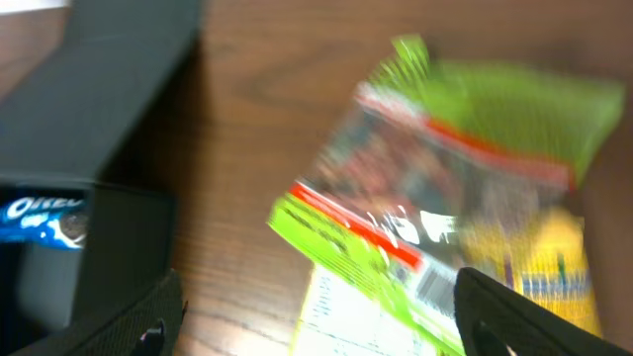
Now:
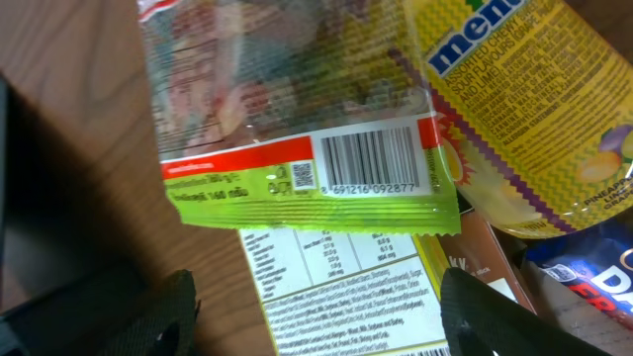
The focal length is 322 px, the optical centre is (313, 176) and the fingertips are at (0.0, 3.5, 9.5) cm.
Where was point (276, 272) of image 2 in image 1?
[325, 308]
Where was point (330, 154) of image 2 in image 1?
[428, 275]
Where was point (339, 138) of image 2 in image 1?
[441, 273]
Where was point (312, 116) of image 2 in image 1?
[433, 248]
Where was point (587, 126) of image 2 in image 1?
out of view
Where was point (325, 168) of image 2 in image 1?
[418, 279]
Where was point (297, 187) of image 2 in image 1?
[390, 274]
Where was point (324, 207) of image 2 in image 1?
[397, 297]
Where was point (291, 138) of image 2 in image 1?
[409, 247]
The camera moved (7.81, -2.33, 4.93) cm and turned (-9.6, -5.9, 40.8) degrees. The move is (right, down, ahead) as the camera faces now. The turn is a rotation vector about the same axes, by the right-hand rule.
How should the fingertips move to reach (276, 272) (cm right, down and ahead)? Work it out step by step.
Same point in image 1: (325, 308)
Lens distortion: small
With the camera's turn undone = (325, 308) rotated by (9.6, 5.9, -40.8) degrees = (418, 205)
Shift in x = 418 − 276 = 142 px
Pixels from centre = 418 − 313 = 105 px
Depth = (focal length × move right − pixels from centre × move ahead) / shift = (322 × 7.81 − 105 × 4.93) / 142 = (2514.82 − 517.65) / 142 = 1997.17 / 142 = 14.1 cm
Right of the camera = (x − centre x) × depth / focal length = (276 − 313) × 14.1 / 322 = -1.6 cm
Down from the camera = (y − centre y) × depth / focal length = (272 − 176) × 14.1 / 322 = 4.2 cm
Offset = (right, down, depth) − fingertips = (-1.6, 4.2, 14.1) − (0.0, 3.5, 9.5) = (-1.6, 0.7, 4.6) cm
Between the fingers? no
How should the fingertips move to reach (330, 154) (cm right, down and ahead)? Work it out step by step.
Same point in image 1: (428, 275)
Lens distortion: small
With the camera's turn undone = (428, 275) rotated by (9.6, 5.9, -40.8) degrees = (483, 113)
Shift in x = 483 − 330 = 153 px
Pixels from centre = 483 − 313 = 170 px
Depth = (focal length × move right − pixels from centre × move ahead) / shift = (322 × 7.81 − 170 × 4.93) / 153 = (2514.82 − 838.1) / 153 = 1676.72 / 153 = 11.0 cm
Right of the camera = (x − centre x) × depth / focal length = (330 − 313) × 11.0 / 322 = 0.6 cm
Down from the camera = (y − centre y) × depth / focal length = (154 − 176) × 11.0 / 322 = -0.8 cm
Offset = (right, down, depth) − fingertips = (0.6, -0.8, 11.0) − (0.0, 3.5, 9.5) = (0.6, -4.3, 1.5) cm
Between the fingers? no
